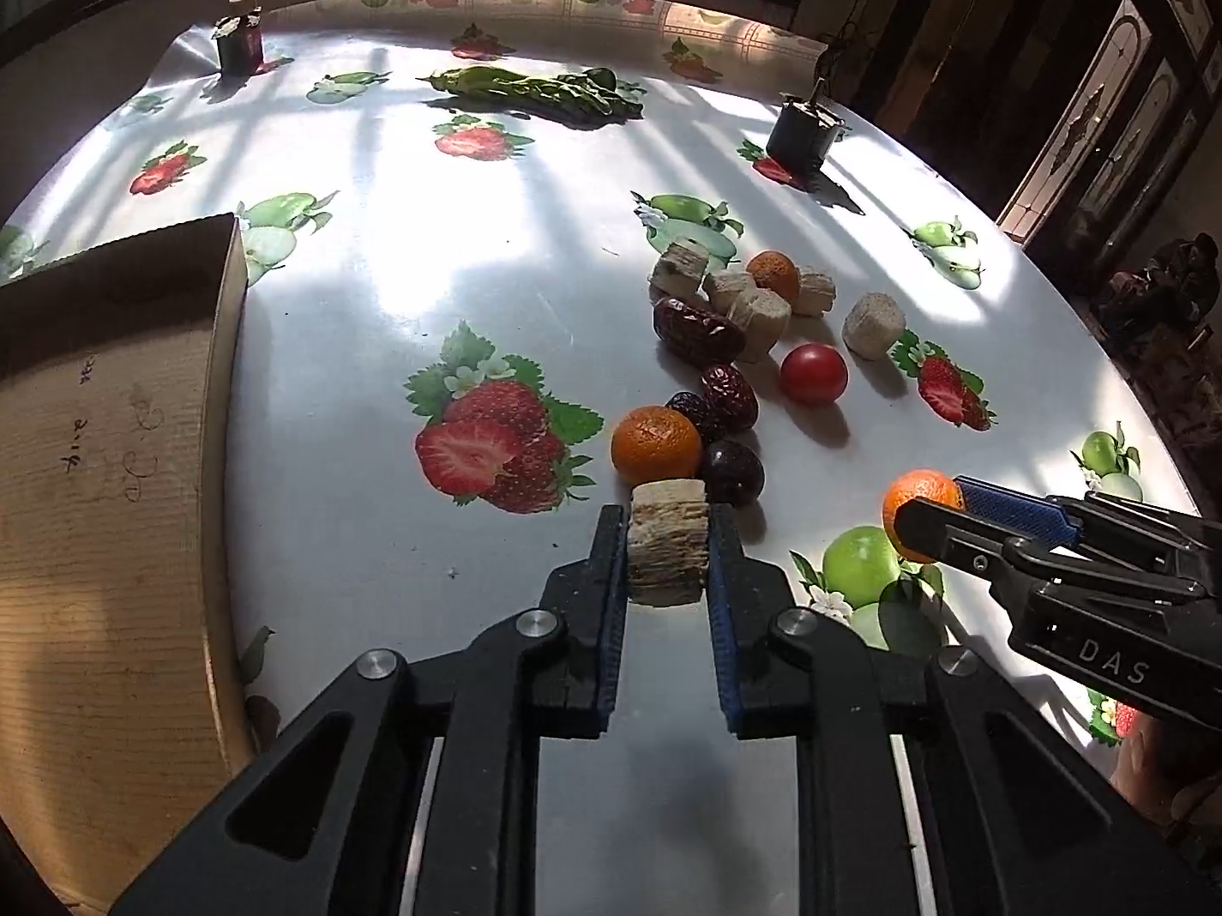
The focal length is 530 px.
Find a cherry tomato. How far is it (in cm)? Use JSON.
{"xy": [814, 375], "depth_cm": 24.0}
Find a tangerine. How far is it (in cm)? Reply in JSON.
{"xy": [657, 445], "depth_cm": 18.4}
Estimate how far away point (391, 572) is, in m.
0.15
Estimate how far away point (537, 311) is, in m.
0.24
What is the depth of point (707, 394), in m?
0.23
